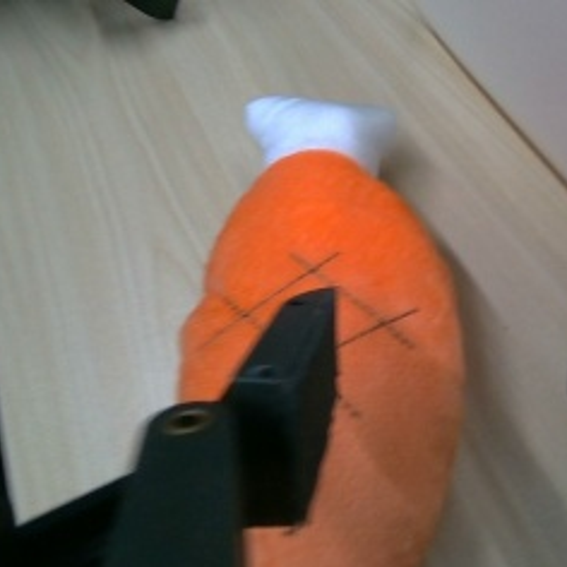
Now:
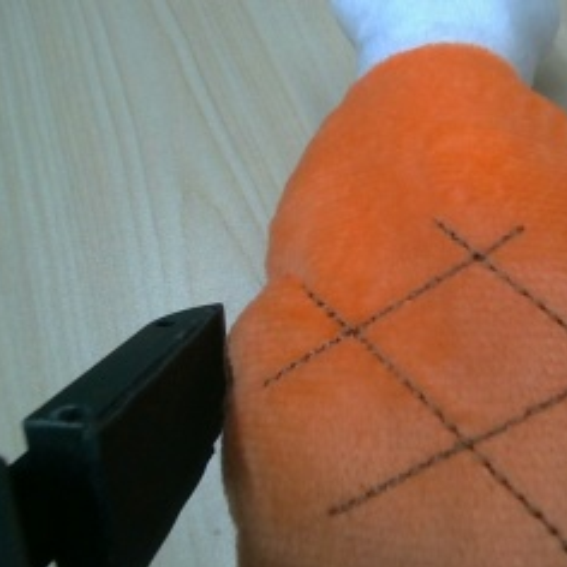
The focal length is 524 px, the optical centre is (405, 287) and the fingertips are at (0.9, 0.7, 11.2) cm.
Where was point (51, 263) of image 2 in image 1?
[60, 310]
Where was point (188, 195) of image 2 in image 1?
[158, 255]
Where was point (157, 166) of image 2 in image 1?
[135, 237]
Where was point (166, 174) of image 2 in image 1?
[142, 242]
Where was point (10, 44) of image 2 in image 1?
[24, 157]
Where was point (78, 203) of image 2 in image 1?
[78, 266]
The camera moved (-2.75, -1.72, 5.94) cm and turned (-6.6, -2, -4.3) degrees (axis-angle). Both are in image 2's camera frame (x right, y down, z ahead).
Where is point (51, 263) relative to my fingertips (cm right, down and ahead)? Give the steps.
In image 1: (60, 310)
Lens distortion: small
Without the rotation = (60, 310) rotated by (6.6, 2, 4.3) degrees = (86, 225)
Disparity in y = 225 − 263 = -38 px
Pixels from centre = 225 − 287 = -62 px
Depth = (focal length × move down − pixels from centre × move ahead) / disparity = (524 × (-1.72) − (-62) × 5.94) / (-38) = (-901.28 − (-368.28)) / (-38) = -533 / (-38) = 14.0 cm
Right of the camera = (x − centre x) × depth / focal length = (51 − 405) × 14.0 / 524 = -9.5 cm
Down from the camera = (y − centre y) × depth / focal length = (263 − 287) × 14.0 / 524 = -0.6 cm
From the fingertips = (right, down, depth) − fingertips = (-9.5, -0.6, 14.0) − (0.9, 0.7, 11.2) = (-10.4, -1.3, 2.8) cm
Between the fingers? no
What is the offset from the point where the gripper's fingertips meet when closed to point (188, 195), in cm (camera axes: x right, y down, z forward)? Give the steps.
In image 1: (158, 255)
Lens distortion: small
Without the rotation = (158, 255) rotated by (6.6, 2, 4.3) degrees = (182, 177)
Disparity in y = 177 − 195 = -18 px
Pixels from centre = 177 − 287 = -110 px
Depth = (focal length × move down − pixels from centre × move ahead) / disparity = (524 × (-1.72) − (-110) × 5.94) / (-18) = (-901.28 − (-653.4)) / (-18) = -247.88 / (-18) = 13.8 cm
Right of the camera = (x − centre x) × depth / focal length = (188 − 405) × 13.8 / 524 = -5.7 cm
Down from the camera = (y − centre y) × depth / focal length = (195 − 287) × 13.8 / 524 = -2.4 cm
From the fingertips = (right, down, depth) − fingertips = (-5.7, -2.4, 13.8) − (0.9, 0.7, 11.2) = (-6.6, -3.1, 2.6) cm
Between the fingers? no
